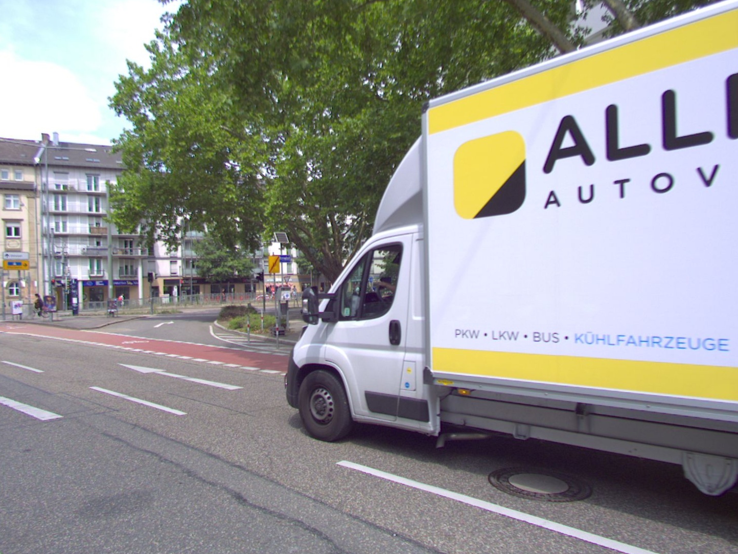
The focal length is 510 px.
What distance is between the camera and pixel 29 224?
63465 mm

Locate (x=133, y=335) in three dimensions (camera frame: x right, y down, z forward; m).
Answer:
(-9.66, 2.34, 20.35)

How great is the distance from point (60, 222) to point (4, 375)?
65505mm

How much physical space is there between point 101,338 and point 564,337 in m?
19.7

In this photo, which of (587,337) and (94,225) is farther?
(94,225)

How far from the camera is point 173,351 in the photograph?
14.1 m

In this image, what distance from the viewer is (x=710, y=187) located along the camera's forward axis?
2.97 metres

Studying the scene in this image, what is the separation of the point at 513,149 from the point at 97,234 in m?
73.4

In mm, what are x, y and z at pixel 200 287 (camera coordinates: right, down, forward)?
(-25799, 1620, 76674)

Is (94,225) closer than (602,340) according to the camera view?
No

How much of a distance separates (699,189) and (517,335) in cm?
151

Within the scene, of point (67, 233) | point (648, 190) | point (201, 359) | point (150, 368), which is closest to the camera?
point (648, 190)

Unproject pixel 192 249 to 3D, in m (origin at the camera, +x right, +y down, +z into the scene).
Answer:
(-27.00, -3.99, 76.81)

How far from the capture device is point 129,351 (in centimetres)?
1418

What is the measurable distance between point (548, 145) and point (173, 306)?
5239cm

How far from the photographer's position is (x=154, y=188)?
2932 cm

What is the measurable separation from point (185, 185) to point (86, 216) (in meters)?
43.6

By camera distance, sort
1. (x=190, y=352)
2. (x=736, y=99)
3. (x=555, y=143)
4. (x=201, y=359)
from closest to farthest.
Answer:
1. (x=736, y=99)
2. (x=555, y=143)
3. (x=201, y=359)
4. (x=190, y=352)

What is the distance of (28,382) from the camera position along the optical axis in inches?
349

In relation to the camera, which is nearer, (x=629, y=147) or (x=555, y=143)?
(x=629, y=147)

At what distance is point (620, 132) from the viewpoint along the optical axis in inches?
130

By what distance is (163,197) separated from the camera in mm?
28355

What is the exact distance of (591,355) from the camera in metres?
3.34
